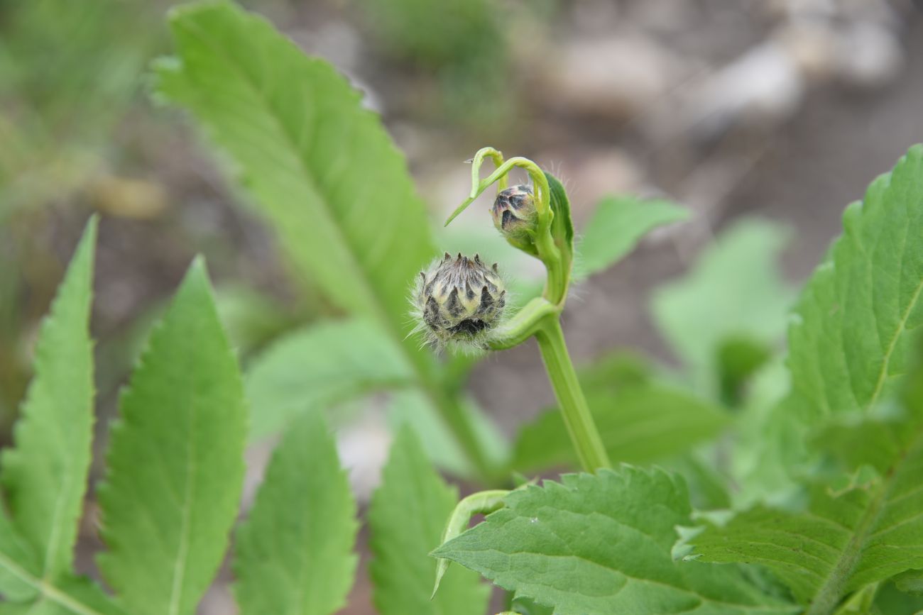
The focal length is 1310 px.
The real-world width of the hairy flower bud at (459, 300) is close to 1.5cm.
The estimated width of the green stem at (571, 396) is 0.4cm.
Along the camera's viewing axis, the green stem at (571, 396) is 21.4cm out.
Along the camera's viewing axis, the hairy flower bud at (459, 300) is 20.7cm out.
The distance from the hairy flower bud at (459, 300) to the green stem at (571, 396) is 2.5cm.
